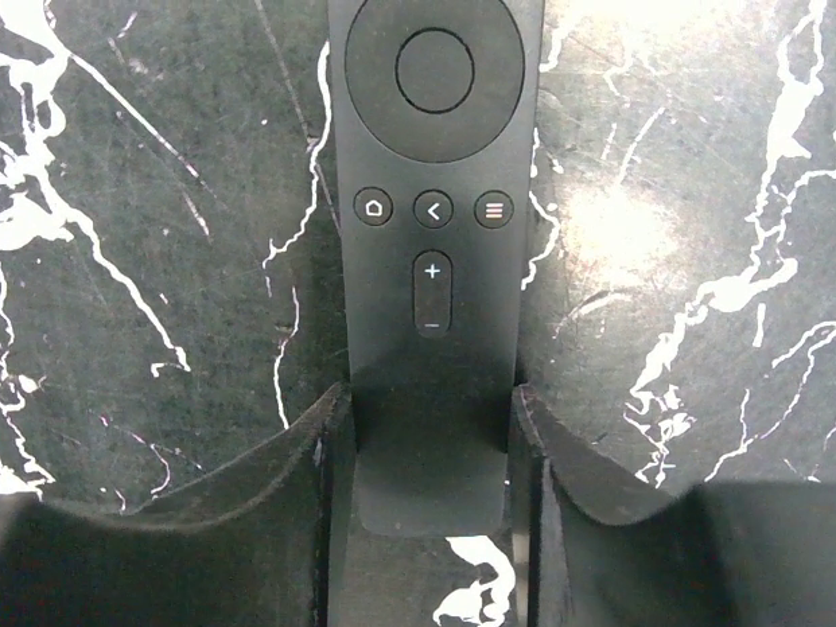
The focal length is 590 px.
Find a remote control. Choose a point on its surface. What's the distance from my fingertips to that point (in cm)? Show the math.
Where the fingertips would meet: pixel (434, 398), depth ≈ 14.9 cm
Remote control: pixel (432, 269), depth ≈ 12.2 cm
Ahead = object depth - fingertip depth = 12.2 - 14.9 = -2.7 cm
Right of the fingertips ≈ 0.1 cm
Down from the fingertips ≈ -3.0 cm
Total distance = sqrt(ahead^2 + right^2 + down^2) = sqrt((-2.7)^2 + 0.1^2 + (-3.0)^2) = 4.0 cm
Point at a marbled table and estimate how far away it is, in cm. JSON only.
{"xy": [728, 405], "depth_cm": 15.3}
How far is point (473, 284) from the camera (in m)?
0.124
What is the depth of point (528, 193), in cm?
11.5
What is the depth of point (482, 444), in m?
0.144
